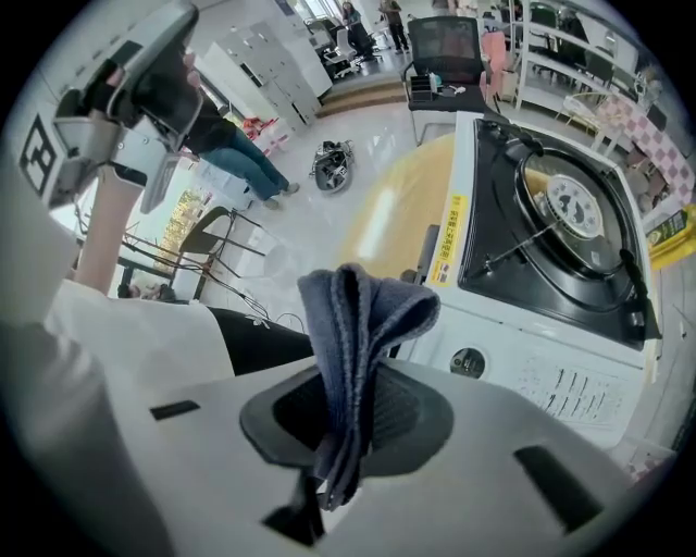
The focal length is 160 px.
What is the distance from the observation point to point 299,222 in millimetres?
1379

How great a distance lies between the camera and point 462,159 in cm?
12.0

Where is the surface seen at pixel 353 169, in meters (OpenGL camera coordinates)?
(0.043, 0.920, -1.303)

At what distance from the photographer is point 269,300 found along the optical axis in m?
1.278

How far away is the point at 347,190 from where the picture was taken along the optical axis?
125.4 cm

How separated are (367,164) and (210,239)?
1428mm

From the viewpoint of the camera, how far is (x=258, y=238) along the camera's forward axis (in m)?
1.582

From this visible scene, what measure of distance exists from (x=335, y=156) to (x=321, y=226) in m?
0.652

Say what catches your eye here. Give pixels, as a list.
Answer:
- cloth (359, 326)
- stove (566, 229)

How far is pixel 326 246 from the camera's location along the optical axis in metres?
1.187

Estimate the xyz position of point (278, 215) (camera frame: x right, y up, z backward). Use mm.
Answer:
(-713, 583, -1539)

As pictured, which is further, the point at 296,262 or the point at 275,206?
the point at 275,206

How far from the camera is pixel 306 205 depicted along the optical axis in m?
1.409

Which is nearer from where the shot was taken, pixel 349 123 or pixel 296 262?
pixel 296 262

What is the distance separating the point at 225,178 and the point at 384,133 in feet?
5.929

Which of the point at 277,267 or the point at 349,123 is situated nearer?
the point at 277,267

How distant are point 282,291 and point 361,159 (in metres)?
1.346

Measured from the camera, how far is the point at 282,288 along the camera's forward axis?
125.5 centimetres
